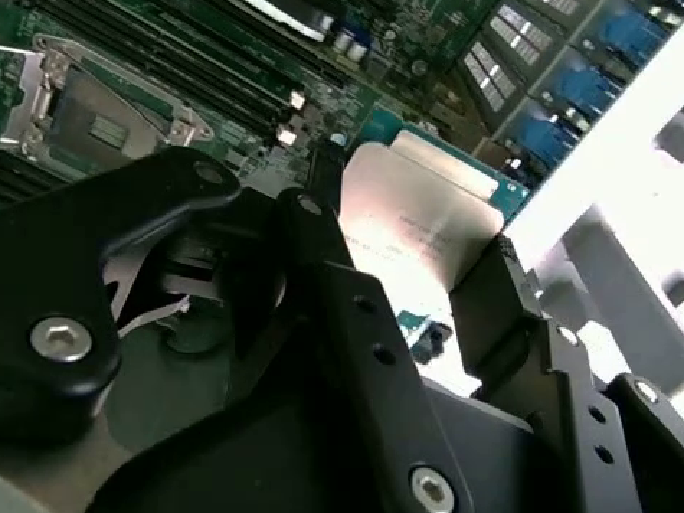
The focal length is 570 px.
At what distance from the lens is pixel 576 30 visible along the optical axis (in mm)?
187

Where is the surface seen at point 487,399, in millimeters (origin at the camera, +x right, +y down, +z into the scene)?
(31, 31, 121)

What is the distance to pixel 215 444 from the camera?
6.6 cm

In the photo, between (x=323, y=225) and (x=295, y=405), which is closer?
(x=295, y=405)

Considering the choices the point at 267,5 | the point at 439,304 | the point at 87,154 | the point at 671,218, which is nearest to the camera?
the point at 439,304

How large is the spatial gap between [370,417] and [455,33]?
10.38 inches

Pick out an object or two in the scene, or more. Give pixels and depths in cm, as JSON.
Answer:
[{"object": "cpu", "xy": [415, 211], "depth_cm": 14.3}]

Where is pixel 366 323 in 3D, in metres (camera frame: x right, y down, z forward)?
(0.004, 0.010, 0.086)

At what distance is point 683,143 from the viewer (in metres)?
0.32

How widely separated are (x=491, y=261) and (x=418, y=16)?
0.609ft

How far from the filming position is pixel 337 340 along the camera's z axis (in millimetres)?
80

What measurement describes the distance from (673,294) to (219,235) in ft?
1.23

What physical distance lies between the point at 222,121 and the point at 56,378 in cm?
27.3

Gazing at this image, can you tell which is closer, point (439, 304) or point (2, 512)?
point (2, 512)

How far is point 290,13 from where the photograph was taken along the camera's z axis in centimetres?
22.2

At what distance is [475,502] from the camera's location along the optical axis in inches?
2.90

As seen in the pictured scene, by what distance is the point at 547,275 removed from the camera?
383 mm

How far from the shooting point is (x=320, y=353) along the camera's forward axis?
0.08 metres
